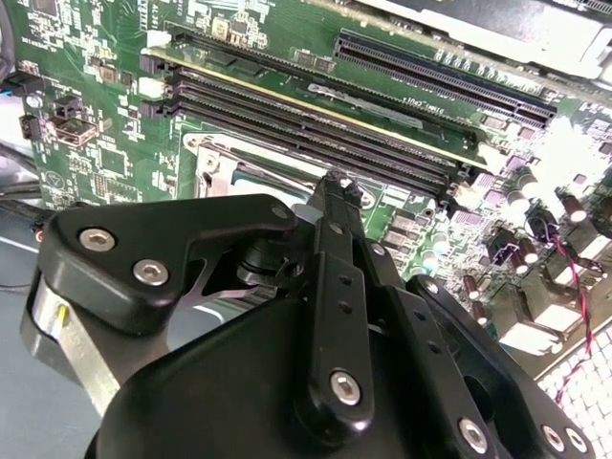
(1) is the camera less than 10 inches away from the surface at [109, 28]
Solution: yep
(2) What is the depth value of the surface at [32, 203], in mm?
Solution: 271 millimetres
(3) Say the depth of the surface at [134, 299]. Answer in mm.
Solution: 66 millimetres
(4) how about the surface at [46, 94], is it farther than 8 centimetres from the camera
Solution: yep
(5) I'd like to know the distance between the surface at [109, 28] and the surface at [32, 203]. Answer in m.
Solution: 0.166 metres
